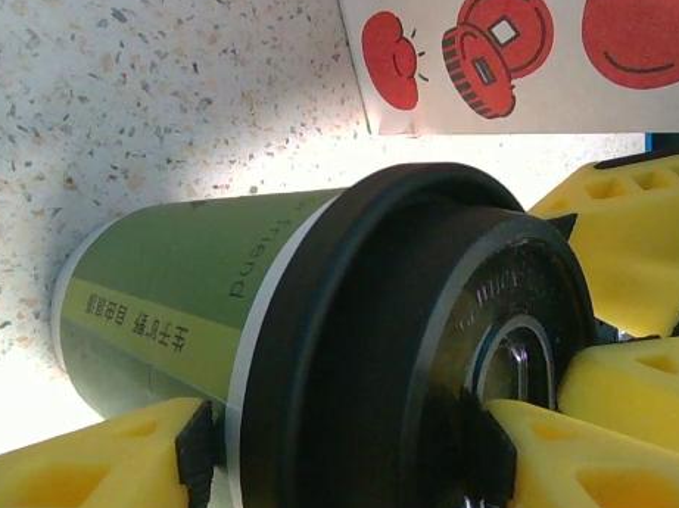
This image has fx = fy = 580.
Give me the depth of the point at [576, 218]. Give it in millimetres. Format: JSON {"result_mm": 149}
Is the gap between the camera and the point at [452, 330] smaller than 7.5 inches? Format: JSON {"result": true}
